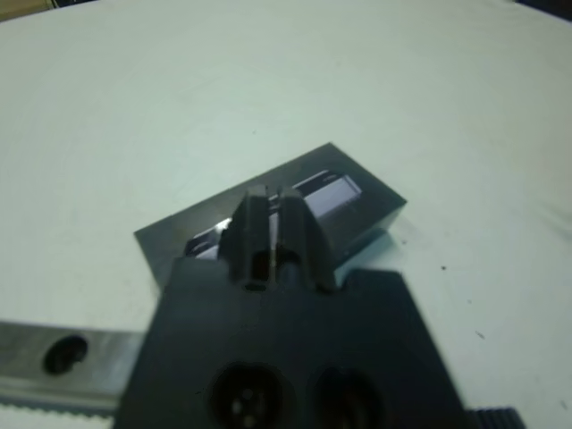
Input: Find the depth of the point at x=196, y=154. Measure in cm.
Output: 25.0
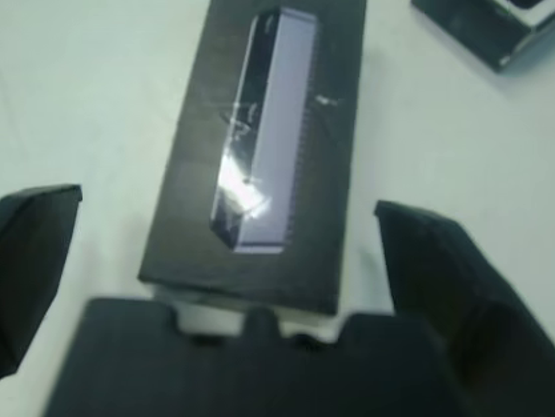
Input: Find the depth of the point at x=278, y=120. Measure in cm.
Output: 12.1
